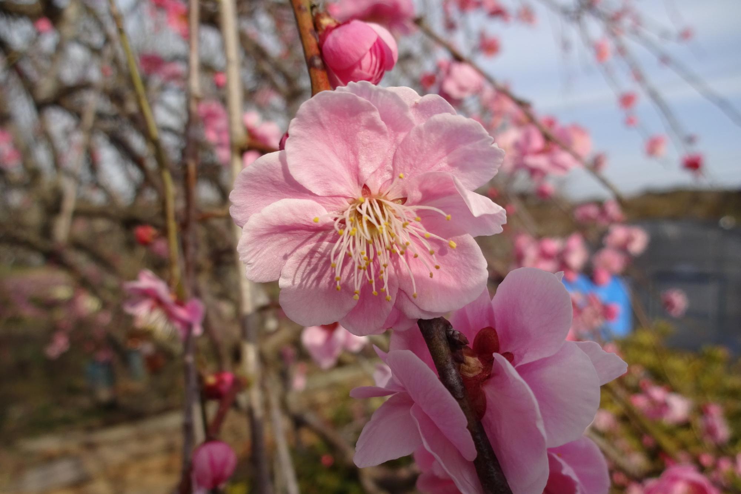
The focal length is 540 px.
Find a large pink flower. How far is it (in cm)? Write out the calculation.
Pixel: (370, 209)
Edges: (246, 262), (501, 153)
Size in pixels = sqrt((501 - 246)^2 + (262 - 153)^2) = 277 px
True size ≈ 3.2 cm
Depth = focal length * true size / size in pixels = 540 * 3.2 / 277 = 6.2 cm
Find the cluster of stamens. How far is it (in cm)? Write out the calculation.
Pixel: (381, 242)
Edges: (332, 251), (449, 219)
Size in pixels = sqrt((449 - 332)^2 + (251 - 219)^2) = 121 px
True size ≈ 1.5 cm
Depth = focal length * true size / size in pixels = 540 * 1.5 / 121 = 6.7 cm
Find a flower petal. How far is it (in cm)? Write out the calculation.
Pixel: (270, 188)
Edges: (229, 194), (344, 197)
Size in pixels = sqrt((344 - 229)^2 + (197 - 194)^2) = 115 px
True size ≈ 1.3 cm
Depth = focal length * true size / size in pixels = 540 * 1.3 / 115 = 6.1 cm
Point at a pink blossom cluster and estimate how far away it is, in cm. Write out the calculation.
Pixel: (499, 392)
Edges: (359, 439), (619, 359)
Size in pixels = sqrt((619 - 359)^2 + (439 - 359)^2) = 272 px
True size ≈ 2.9 cm
Depth = focal length * true size / size in pixels = 540 * 2.9 / 272 = 5.8 cm
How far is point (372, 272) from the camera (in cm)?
6.7
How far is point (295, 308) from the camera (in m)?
0.065
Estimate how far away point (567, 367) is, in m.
0.057
